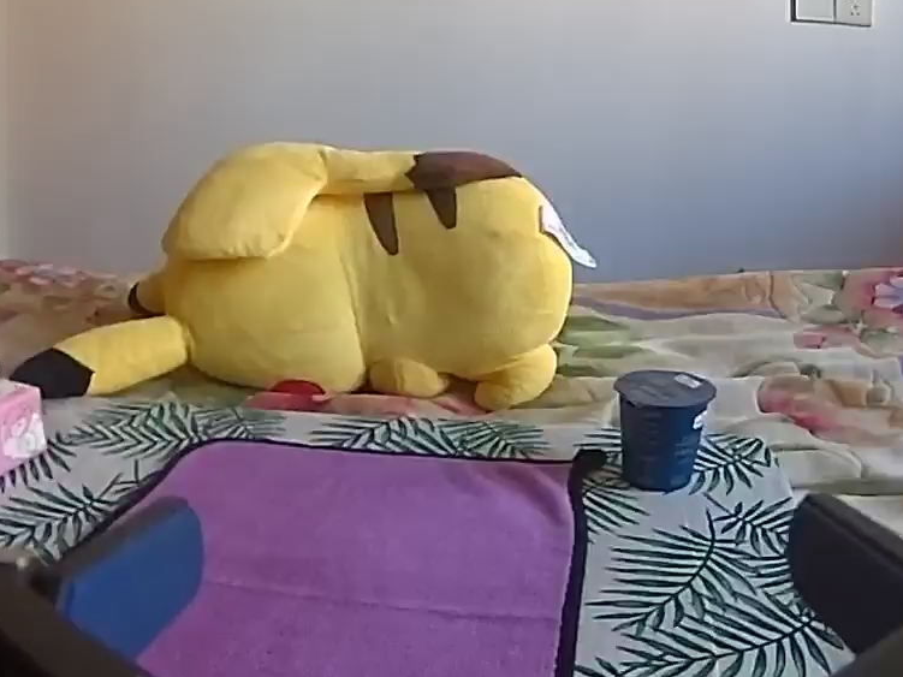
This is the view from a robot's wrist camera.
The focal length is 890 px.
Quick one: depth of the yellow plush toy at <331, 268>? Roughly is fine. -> Approx. 78 cm
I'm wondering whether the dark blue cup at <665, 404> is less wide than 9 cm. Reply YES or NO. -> YES
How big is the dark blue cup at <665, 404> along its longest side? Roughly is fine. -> Approx. 8 cm
